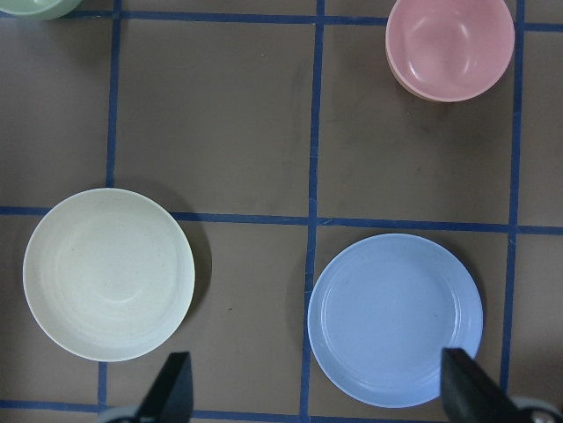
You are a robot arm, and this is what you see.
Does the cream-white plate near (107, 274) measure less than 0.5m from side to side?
Yes
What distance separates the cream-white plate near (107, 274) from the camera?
Roughly 49.4cm
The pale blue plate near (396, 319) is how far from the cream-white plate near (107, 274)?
Roughly 35.1cm
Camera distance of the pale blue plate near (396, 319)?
Roughly 48.9cm
